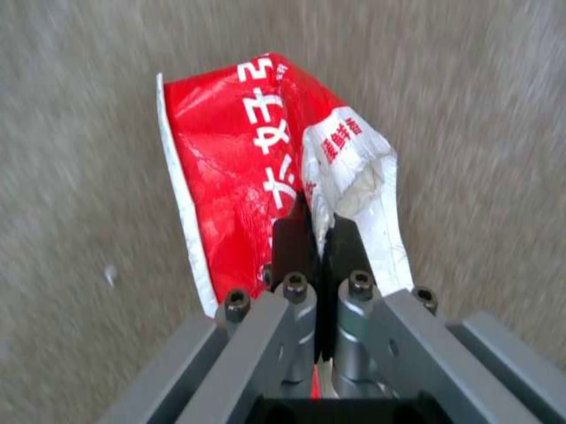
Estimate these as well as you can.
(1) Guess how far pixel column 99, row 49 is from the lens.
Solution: Roughly 187 mm.
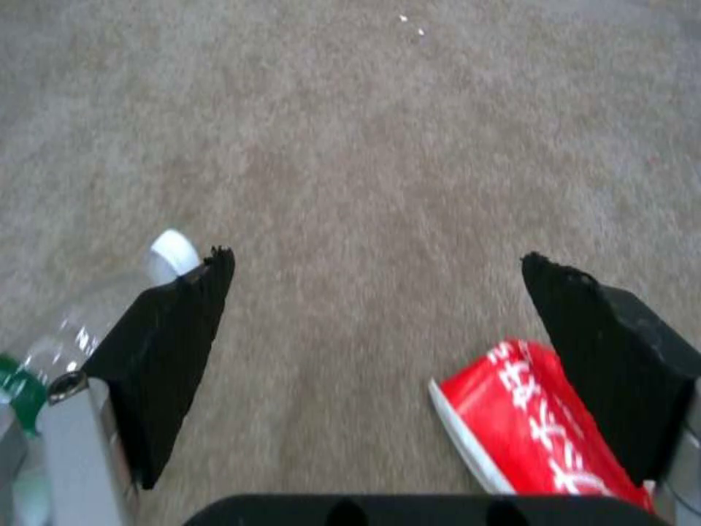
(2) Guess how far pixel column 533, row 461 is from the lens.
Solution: Roughly 202 mm.
